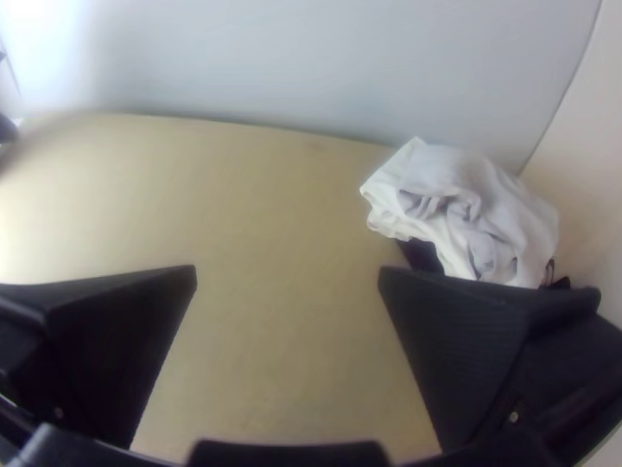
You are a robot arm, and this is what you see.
need distance the surface at 170,60 to the surface at 447,399
(Unit: cm) Roughly is fine.
approx. 77 cm
How far back from the lens is the surface at 141,88? (Unit: cm) Roughly is fine.
approx. 64 cm
Does the surface at 263,329 or the surface at 170,60 sit farther from the camera?
the surface at 170,60
Compare the depth of the surface at 115,50 and the surface at 447,399; which is closer to the camera?
the surface at 447,399
The surface at 208,28 or the surface at 391,200, farther from camera?
the surface at 208,28
